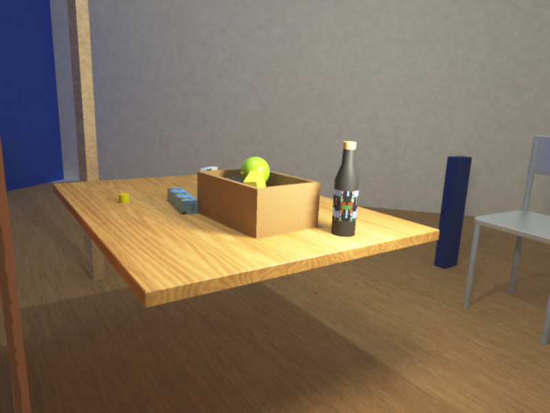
Who's closer to the camera, the spot at pixel x=273, y=323 or the bottle at pixel x=346, y=194? Tell me briefly.
The bottle at pixel x=346, y=194 is closer to the camera.

Determine whether the spot at pixel x=337, y=186 is positioned farther from the camera than the box at pixel x=182, y=200.
no

Please compute the straight-line distance between the bottle at pixel x=346, y=194 and the box at pixel x=182, y=200. Tell me briefly.
Roughly 0.467 metres in a straight line.

How far away from the viewer does the spot at pixel x=351, y=184 sit? Tell me briefly.
It's roughly 1.020 metres from the lens.

